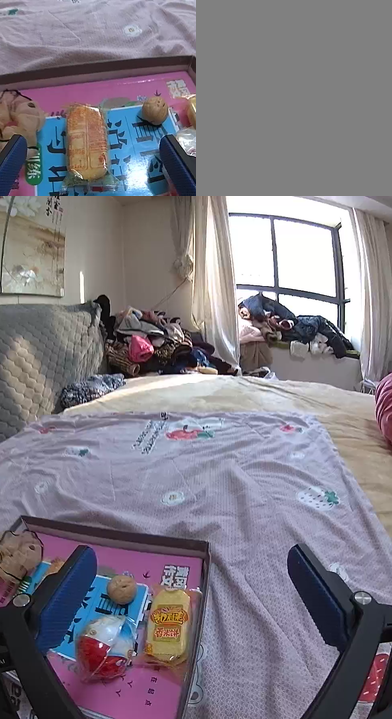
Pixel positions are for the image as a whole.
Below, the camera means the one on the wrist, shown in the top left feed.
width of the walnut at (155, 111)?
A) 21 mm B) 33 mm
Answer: B
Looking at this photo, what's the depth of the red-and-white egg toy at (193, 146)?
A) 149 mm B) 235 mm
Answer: A
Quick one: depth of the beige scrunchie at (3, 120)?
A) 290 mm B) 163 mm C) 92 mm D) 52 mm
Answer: B
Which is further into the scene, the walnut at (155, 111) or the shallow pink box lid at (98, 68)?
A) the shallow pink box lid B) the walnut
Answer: A
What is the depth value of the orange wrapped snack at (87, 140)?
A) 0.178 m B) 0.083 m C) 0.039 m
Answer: A
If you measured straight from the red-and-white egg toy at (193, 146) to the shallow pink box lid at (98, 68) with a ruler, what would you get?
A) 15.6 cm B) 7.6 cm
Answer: A
